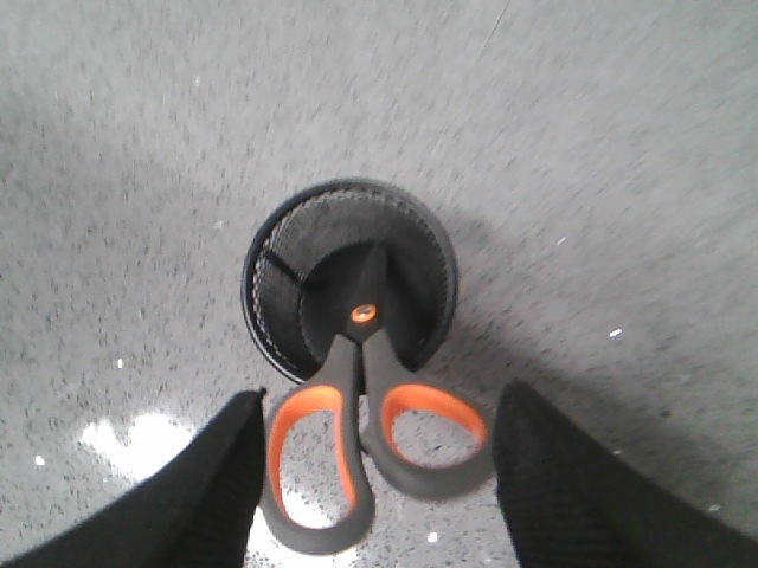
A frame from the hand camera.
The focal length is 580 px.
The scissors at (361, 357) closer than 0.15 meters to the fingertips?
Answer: Yes.
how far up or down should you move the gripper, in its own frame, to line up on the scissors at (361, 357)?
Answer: 0.035 meters down.
